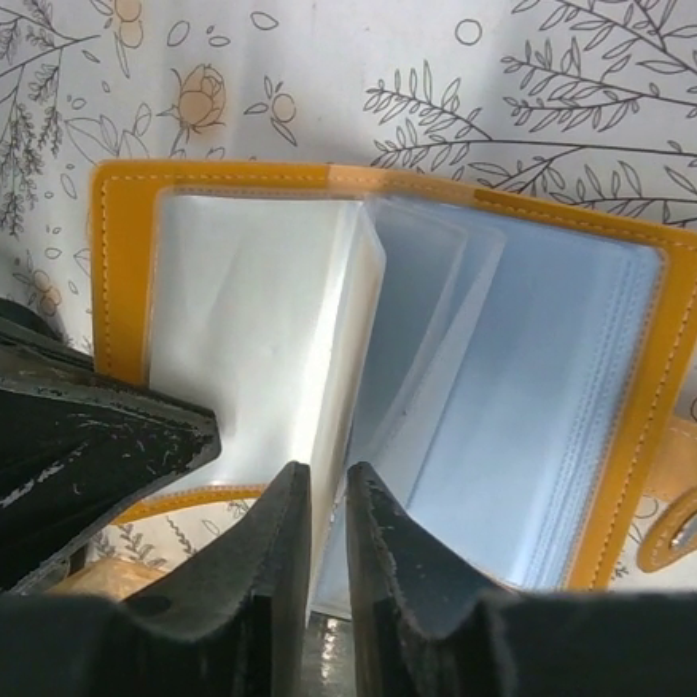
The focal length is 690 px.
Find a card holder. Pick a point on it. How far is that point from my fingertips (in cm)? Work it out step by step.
Where the fingertips would meet: at (327, 474), depth ≈ 14.9 cm
Card holder: at (524, 303), depth ≈ 13.9 cm
Forward = object depth - fingertip depth = 13.9 - 14.9 = -1.0 cm
Right of the fingertips ≈ 4.0 cm
Down from the fingertips ≈ -3.6 cm
Total distance = √(forward² + right² + down²) = √((-1.0)² + 4.0² + (-3.6)²) = 5.5 cm
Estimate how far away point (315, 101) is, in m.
0.19
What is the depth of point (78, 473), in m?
0.17
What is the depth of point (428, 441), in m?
0.16
